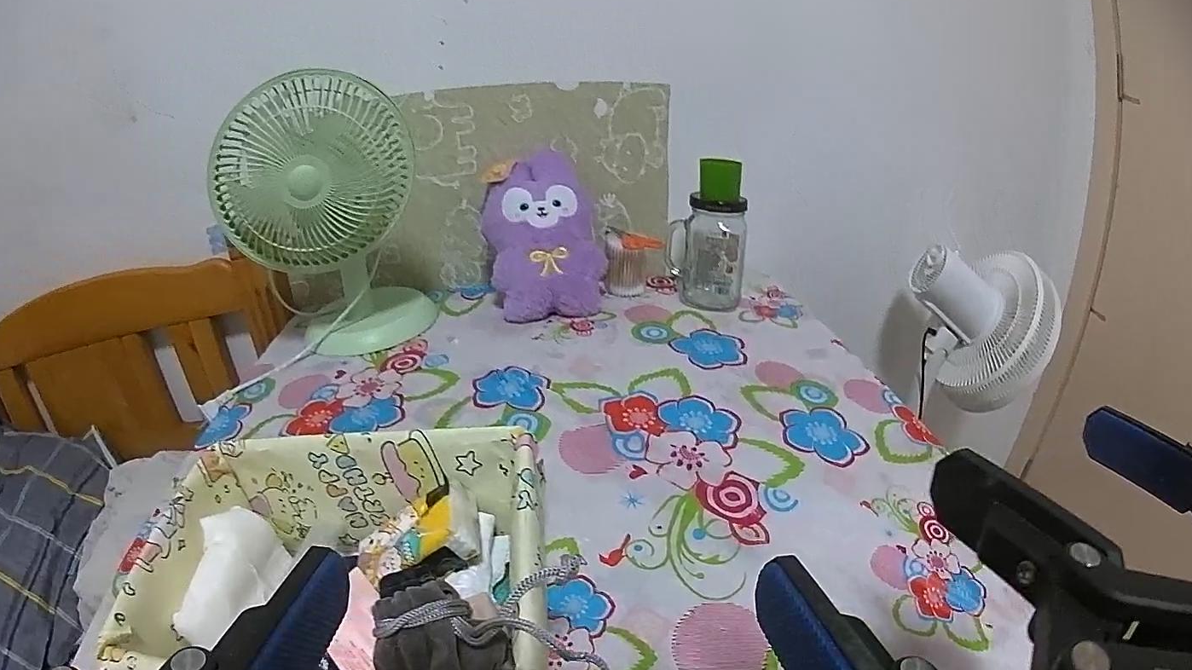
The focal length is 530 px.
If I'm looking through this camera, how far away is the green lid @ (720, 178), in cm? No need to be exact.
Looks like 55 cm.
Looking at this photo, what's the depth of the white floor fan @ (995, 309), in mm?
The camera is 594 mm from the white floor fan @ (995, 309).
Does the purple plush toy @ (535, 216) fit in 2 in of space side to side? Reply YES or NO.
NO.
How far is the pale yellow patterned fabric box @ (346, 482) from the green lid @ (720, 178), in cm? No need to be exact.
Best guess: 52 cm.
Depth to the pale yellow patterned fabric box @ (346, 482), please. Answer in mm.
282 mm, roughly.
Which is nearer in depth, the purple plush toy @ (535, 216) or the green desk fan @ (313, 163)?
That would be the green desk fan.
